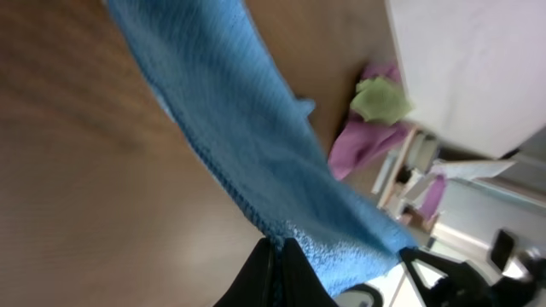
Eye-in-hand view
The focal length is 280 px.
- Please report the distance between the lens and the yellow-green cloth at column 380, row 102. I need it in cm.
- Around 50.1 cm.
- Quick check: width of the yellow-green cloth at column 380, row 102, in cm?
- Something like 8.4 cm.
